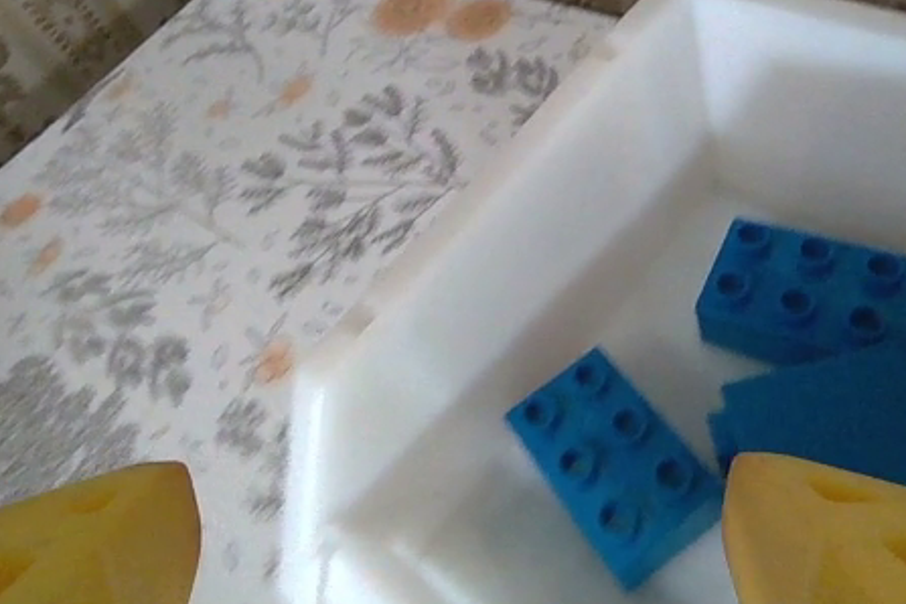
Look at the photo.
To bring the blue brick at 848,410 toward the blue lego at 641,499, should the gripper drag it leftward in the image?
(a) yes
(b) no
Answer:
(a)
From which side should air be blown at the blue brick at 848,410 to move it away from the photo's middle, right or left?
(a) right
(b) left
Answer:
(b)
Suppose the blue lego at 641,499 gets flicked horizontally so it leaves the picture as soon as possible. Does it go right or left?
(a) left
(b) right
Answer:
(b)
